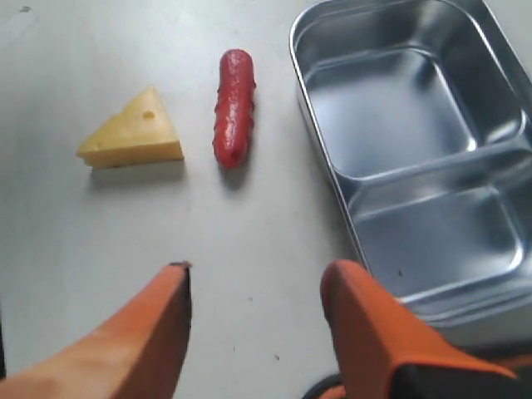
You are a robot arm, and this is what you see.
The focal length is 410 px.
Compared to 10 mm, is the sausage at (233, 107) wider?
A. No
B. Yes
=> B
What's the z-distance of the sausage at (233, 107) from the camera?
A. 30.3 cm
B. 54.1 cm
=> A
